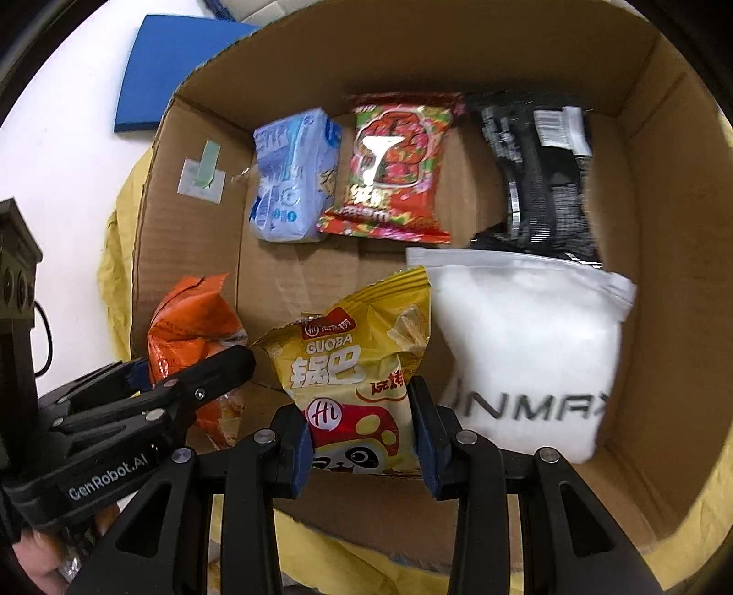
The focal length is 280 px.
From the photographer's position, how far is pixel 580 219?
4.05 inches

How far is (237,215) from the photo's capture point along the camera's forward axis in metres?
0.21

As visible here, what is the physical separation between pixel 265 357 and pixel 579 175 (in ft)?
0.82

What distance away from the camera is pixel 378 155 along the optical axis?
0.14 metres

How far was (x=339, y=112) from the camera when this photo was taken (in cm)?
17.4

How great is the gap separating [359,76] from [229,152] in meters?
0.13

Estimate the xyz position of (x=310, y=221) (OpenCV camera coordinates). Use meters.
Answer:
(-0.033, -0.053, 0.159)

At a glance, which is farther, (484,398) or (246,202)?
(246,202)

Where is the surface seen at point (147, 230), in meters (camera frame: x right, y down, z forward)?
(-0.149, -0.054, 0.144)

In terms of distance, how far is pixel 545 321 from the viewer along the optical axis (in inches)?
3.75

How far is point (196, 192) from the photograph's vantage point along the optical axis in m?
0.17

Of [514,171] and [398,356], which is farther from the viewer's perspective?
[514,171]

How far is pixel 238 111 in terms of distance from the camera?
0.17 meters

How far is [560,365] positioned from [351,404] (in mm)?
83

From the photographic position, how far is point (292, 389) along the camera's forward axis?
9.1 cm

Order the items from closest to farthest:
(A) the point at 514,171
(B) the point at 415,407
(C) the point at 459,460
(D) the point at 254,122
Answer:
(C) the point at 459,460 → (B) the point at 415,407 → (A) the point at 514,171 → (D) the point at 254,122

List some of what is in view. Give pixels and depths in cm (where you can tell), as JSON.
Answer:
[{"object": "white pouch", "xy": [527, 348], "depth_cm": 9.6}, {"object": "yellow GUOBA snack bag", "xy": [358, 361], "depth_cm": 8.8}, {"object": "blue mat", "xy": [174, 68]}, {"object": "orange bag", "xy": [192, 330], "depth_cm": 11.9}]

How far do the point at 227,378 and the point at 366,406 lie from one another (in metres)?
0.06
